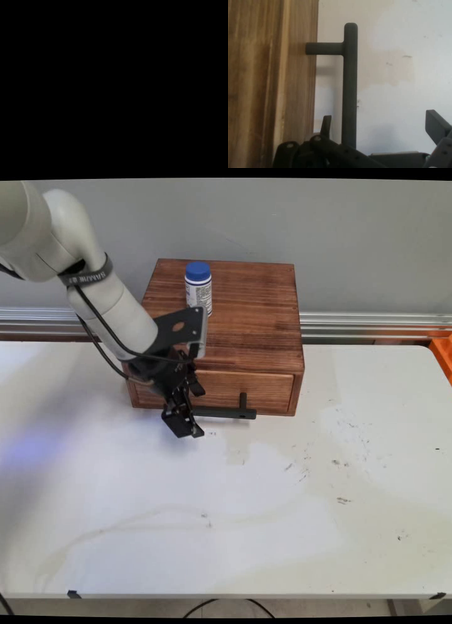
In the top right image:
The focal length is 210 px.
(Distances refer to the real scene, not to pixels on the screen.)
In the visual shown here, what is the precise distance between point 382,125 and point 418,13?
0.157 metres

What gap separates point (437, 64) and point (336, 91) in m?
0.134

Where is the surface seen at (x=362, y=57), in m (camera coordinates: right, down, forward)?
(0.031, -0.035, 0.285)

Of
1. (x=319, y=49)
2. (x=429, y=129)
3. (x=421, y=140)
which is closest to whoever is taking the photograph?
(x=429, y=129)

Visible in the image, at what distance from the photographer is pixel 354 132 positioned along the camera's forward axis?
21.4cm

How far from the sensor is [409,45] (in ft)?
0.923

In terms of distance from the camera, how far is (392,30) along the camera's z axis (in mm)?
286

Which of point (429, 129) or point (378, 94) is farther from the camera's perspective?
point (378, 94)

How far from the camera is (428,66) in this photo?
0.902ft

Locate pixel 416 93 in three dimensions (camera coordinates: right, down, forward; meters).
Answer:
(0.098, 0.013, 0.272)

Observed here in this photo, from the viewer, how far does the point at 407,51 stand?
0.280 m

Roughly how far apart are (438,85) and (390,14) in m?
0.114

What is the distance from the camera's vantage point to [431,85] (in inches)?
10.68

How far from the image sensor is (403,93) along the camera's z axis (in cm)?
27.3

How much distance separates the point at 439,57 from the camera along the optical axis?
276 mm

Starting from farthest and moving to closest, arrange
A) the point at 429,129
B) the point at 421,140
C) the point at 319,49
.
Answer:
the point at 421,140
the point at 319,49
the point at 429,129

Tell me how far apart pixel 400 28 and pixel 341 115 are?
14.1cm

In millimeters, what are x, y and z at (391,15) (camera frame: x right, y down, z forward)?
(70, -93, 289)

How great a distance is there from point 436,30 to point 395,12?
5.8cm

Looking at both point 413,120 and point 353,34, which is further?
point 413,120

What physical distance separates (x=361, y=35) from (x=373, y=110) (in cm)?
10.2

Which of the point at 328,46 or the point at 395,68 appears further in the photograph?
the point at 395,68

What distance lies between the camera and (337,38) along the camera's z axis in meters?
0.291
